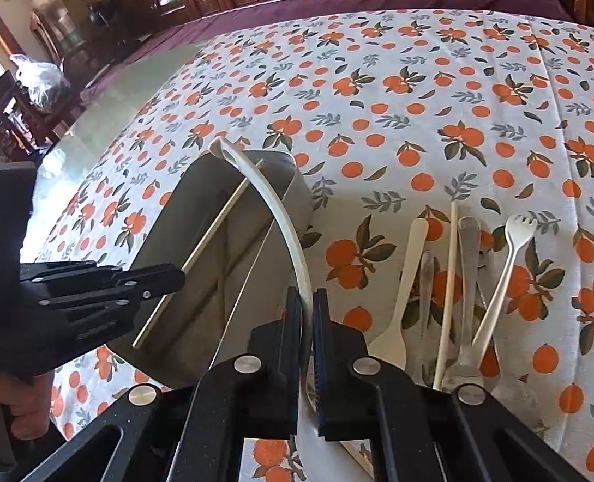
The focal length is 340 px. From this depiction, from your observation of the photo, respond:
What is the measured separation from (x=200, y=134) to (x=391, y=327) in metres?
0.372

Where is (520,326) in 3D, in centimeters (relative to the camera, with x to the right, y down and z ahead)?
(15.6, 6.3, 19.3)

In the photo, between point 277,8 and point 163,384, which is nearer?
point 163,384

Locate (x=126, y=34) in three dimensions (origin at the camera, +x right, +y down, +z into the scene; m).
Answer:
(-0.997, -1.168, 1.481)

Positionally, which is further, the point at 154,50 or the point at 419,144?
the point at 154,50

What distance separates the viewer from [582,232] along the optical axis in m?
0.203

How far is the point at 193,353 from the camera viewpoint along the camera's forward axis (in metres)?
0.270

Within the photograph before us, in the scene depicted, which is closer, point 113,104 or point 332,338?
point 332,338

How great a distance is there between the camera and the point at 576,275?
7.50 inches

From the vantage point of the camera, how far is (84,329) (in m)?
0.150

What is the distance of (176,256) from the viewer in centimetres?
31.7

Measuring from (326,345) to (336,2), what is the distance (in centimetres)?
113.0

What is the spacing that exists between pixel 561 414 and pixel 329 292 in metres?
0.202

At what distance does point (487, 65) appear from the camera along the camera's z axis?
0.344 m

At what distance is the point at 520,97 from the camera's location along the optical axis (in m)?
0.298

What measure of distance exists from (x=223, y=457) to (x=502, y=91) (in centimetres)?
42.0

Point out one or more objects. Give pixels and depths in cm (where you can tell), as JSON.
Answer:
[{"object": "orange-print cloth", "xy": [581, 154], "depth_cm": 23.5}, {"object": "white ladle", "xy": [278, 220]}, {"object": "white fork", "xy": [507, 274], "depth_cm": 20.4}, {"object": "chopstick", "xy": [448, 291], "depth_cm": 22.1}, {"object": "tray", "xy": [303, 190], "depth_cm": 27.9}]

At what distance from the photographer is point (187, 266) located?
0.274 meters
